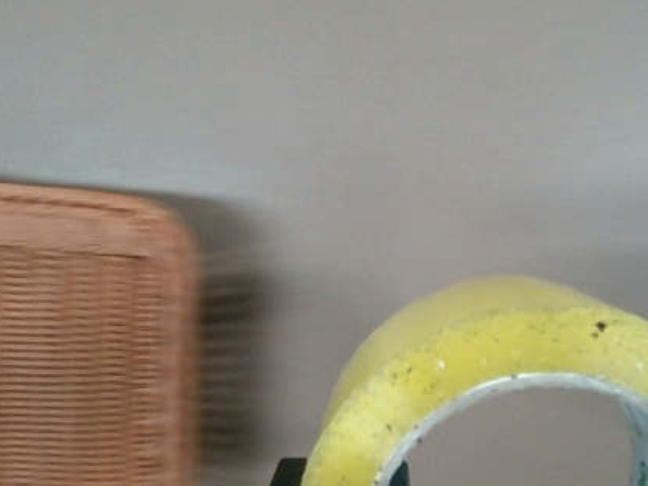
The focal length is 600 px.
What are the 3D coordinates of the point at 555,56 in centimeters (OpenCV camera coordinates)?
(13.2, -10.6, 34.1)

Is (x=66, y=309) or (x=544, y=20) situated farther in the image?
(x=66, y=309)

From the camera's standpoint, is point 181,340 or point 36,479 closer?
point 181,340

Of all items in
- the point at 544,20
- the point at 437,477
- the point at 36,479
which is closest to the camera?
the point at 544,20

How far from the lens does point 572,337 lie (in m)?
0.111

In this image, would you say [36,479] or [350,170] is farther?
[36,479]

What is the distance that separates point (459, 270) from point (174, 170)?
18.0 cm

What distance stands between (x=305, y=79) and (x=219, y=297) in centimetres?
13.9

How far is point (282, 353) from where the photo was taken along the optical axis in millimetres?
369

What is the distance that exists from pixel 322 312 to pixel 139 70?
0.179 m

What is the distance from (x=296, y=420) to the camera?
37.0 cm

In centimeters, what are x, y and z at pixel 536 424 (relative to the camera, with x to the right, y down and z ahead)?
(13.1, 11.2, 35.4)

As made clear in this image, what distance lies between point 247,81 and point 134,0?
0.080 m

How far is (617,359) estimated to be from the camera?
0.110 m

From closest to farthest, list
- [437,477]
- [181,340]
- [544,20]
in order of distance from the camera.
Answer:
[181,340], [544,20], [437,477]

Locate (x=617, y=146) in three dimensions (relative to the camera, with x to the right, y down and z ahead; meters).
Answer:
(0.170, -0.056, 0.339)

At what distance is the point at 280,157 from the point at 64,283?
154mm

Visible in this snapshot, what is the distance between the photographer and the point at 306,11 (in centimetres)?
35.8

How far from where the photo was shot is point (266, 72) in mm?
363

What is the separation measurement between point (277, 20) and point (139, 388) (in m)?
0.237

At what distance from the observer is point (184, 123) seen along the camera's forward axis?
1.216ft

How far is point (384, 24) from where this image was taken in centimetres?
35.3

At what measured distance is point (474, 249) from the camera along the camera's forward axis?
1.155 ft
